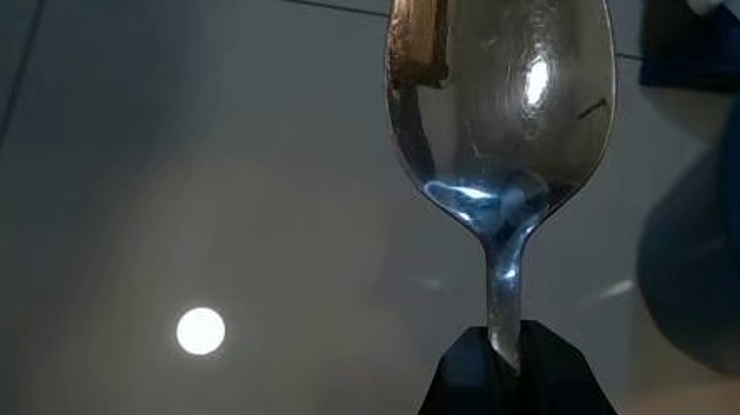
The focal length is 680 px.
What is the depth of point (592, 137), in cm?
11.8
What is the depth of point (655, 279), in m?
0.62
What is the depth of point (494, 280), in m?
0.11
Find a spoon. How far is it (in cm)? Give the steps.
Pixel: (500, 55)
Opposite edges: (390, 124), (612, 124)
Size in the image = 612 - 390 = 222 px
True size: about 3.9 cm
Depth = focal length * true size / size in the image = 680 * 3.9 / 222 = 11.9 cm
